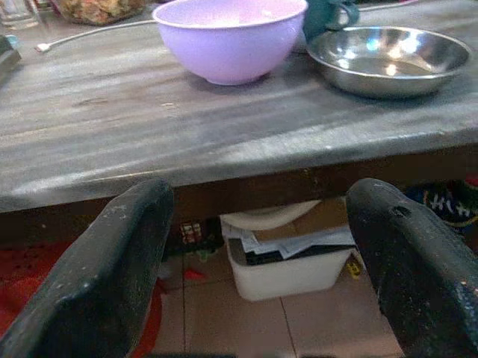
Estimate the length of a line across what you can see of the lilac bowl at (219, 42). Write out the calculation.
True span ≈ 11.8 cm
Endpoints: (163, 42), (294, 42)
Apparent span = 294 - 163 = 131 px
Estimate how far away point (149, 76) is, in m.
0.320
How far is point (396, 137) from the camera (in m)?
0.220
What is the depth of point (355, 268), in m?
0.882
